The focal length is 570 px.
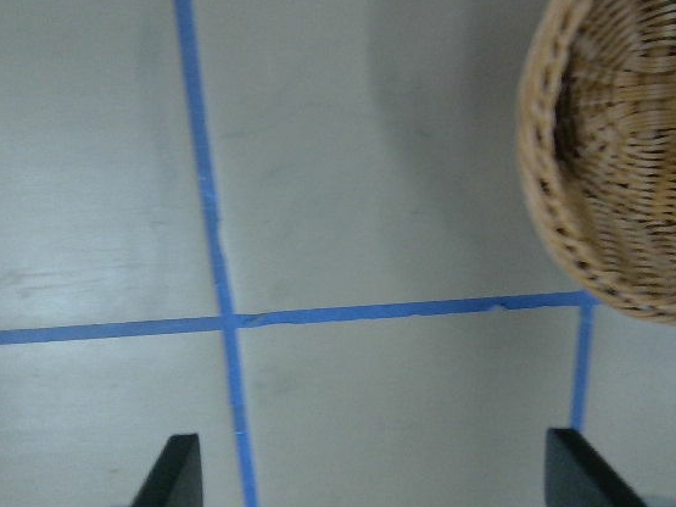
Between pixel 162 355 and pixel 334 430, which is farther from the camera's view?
pixel 334 430

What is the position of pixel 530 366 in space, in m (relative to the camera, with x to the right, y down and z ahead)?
(0.132, 0.077, 0.392)

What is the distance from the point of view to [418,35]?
31.4cm

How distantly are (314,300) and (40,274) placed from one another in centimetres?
17.0

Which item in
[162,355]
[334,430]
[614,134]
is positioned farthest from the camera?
[334,430]

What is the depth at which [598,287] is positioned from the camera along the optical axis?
29.8 centimetres

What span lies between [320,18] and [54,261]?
215 millimetres

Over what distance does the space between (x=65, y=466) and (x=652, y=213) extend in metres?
0.421

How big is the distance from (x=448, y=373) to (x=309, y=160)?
17.4cm

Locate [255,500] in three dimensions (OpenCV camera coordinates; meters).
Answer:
(-0.060, 0.179, 0.415)

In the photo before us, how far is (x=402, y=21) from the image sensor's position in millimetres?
311

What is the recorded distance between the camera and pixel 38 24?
29.9cm

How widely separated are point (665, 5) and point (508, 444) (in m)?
0.299

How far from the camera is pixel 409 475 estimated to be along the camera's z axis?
0.417m

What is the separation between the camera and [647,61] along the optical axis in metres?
0.322

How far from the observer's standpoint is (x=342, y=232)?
0.350 meters

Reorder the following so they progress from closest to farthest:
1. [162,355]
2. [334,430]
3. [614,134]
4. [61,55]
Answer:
[61,55] < [614,134] < [162,355] < [334,430]

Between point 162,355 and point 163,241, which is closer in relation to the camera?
point 163,241

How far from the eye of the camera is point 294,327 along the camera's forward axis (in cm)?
37.0

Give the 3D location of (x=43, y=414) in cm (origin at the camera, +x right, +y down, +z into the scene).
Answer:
(-19.8, 10.9, 37.9)

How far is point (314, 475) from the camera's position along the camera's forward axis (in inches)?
16.19

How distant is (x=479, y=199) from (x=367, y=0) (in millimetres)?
133

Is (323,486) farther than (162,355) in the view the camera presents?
Yes
